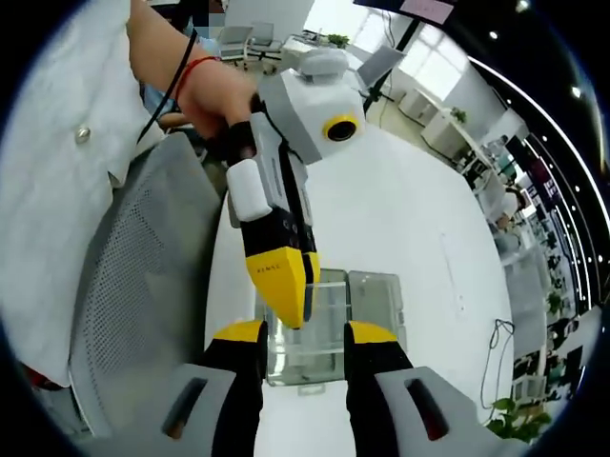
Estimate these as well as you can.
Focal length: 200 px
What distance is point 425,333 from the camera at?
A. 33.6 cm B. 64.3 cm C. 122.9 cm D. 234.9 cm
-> A.
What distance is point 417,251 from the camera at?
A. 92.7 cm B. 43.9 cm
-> B.
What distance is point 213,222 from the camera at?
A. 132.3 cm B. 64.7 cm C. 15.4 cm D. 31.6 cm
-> D.
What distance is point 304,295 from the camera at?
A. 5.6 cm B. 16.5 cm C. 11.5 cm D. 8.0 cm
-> C.
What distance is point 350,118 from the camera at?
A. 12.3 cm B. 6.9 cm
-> A.
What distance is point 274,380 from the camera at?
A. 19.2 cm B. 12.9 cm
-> A.
